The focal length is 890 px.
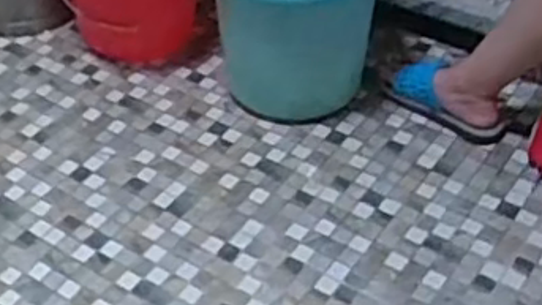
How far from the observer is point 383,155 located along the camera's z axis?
1.433 meters

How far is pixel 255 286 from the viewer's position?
1258 millimetres

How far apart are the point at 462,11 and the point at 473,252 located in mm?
473

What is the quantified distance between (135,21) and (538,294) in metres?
0.791

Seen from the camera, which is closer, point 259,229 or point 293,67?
point 259,229

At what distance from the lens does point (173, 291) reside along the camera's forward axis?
1.259 m

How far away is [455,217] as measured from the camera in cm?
133.3

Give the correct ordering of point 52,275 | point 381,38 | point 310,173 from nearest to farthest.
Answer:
1. point 52,275
2. point 310,173
3. point 381,38

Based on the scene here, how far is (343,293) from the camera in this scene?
124.1 cm

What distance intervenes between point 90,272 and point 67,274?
0.034 metres

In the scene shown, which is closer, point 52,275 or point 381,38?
point 52,275

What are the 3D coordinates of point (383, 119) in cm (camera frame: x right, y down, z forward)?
(18.5, -5.5, 147.9)

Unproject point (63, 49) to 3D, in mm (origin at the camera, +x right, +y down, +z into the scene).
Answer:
(-387, -192, 1653)

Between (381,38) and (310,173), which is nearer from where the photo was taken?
(310,173)

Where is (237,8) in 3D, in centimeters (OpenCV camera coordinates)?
(-5.3, -22.8, 140.7)

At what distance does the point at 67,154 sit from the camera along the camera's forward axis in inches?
57.72

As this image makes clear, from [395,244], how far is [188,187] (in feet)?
1.085

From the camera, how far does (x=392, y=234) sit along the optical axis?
131.5 cm

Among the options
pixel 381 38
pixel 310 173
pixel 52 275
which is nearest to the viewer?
pixel 52 275

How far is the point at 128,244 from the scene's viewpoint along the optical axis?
4.335 feet

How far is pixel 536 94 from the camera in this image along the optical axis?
5.014 ft

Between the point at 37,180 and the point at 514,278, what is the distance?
737mm

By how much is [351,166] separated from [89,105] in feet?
1.541
